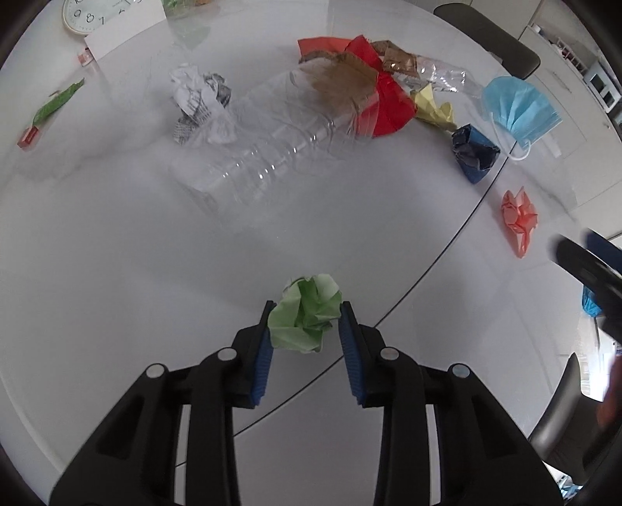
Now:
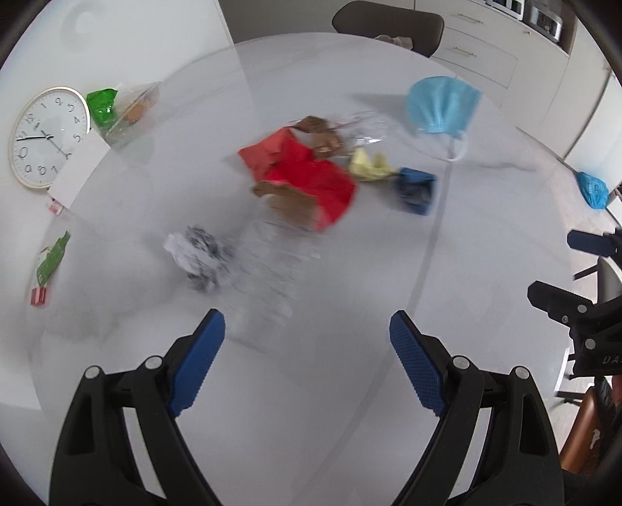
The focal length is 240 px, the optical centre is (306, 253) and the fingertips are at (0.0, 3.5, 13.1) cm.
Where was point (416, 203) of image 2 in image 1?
[469, 164]
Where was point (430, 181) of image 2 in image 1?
[492, 151]
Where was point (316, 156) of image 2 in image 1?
[383, 68]
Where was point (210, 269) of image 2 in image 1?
[207, 114]
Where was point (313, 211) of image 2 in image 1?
[365, 92]
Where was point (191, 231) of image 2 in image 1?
[209, 74]
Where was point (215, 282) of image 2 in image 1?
[204, 134]
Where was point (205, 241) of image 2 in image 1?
[219, 85]
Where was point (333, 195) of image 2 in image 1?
[385, 110]
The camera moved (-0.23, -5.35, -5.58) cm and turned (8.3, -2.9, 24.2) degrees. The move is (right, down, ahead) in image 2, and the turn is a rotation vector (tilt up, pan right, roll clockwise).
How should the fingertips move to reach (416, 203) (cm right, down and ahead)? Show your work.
In image 1: (469, 164)
Lens distortion: too large to triangulate
Estimated depth: about 21.9 cm
Right of the camera: about 11.0 cm
Down from the camera: about -5.1 cm
Offset = (right, down, depth) - fingertips = (11.0, -5.1, 21.9) - (0.0, 3.5, 13.1) = (11.0, -8.6, 8.8) cm
Between the fingers? no
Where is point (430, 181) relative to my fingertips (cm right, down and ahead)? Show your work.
In image 1: (492, 151)
Lens distortion: too large to triangulate
Estimated depth: about 20.5 cm
Right of the camera: about 12.2 cm
Down from the camera: about -7.1 cm
Offset = (right, down, depth) - fingertips = (12.2, -7.1, 20.5) - (0.0, 3.5, 13.1) = (12.2, -10.6, 7.4) cm
Between the fingers? no
